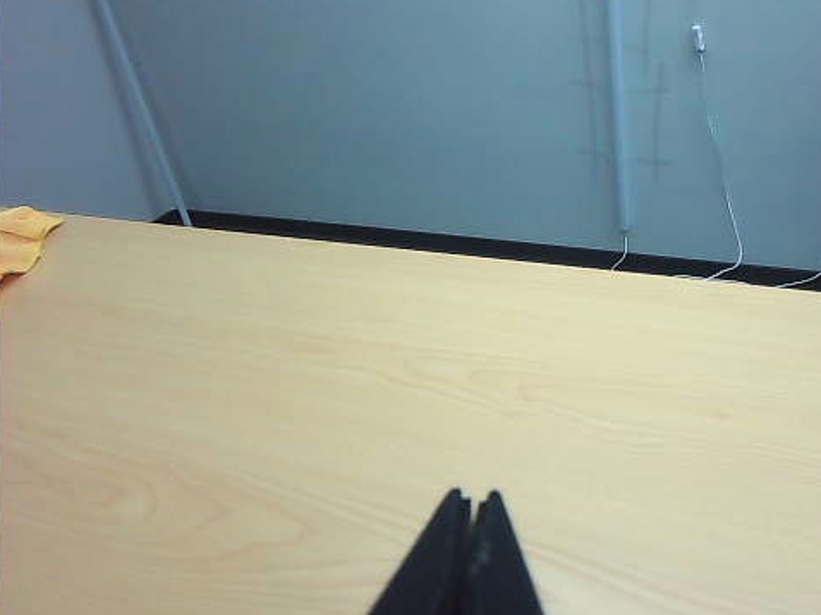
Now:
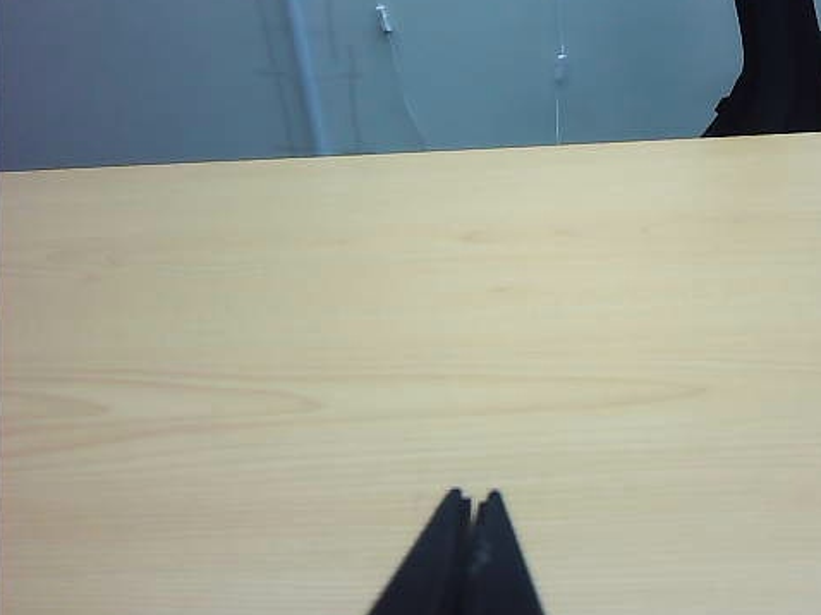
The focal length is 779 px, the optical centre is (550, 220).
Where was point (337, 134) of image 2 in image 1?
[638, 147]
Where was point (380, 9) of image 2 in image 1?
[696, 29]
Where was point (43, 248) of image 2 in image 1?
[459, 360]
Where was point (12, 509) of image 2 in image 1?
out of view
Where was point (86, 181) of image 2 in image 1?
[478, 273]
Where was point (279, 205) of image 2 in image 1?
[648, 339]
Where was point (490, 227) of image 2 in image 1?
out of view
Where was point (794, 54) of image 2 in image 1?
out of view
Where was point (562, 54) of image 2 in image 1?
out of view
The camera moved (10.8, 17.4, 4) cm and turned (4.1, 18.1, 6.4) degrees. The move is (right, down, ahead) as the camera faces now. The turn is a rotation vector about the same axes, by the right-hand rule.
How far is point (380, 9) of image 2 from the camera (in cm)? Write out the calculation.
Match in image 1: (696, 29)
Lens distortion: small
With the camera's turn undone = (696, 29) rotated by (-4.1, -18.1, -6.4) degrees = (429, 87)
Disparity in y = 87 - 9 = 78 px
Pixels from centre = 87 - 220 = -133 px
Depth = (focal length × move down - pixels from centre × move ahead) / disparity = (779 × 17.4 - (-133) × 4) / 78 = (13554.6 - (-532)) / 78 = 14086.6 / 78 = 180.6 cm
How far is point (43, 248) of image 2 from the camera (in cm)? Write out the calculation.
Match in image 1: (459, 360)
Lens distortion: small
With the camera's turn undone = (459, 360) rotated by (-4.1, -18.1, -6.4) degrees = (209, 459)
Disparity in y = 459 - 248 = 211 px
Pixels from centre = 459 - 220 = 239 px
Depth = (focal length × move down - pixels from centre × move ahead) / disparity = (779 × 17.4 - 239 × 4) / 211 = (13554.6 - 956) / 211 = 12598.6 / 211 = 59.7 cm
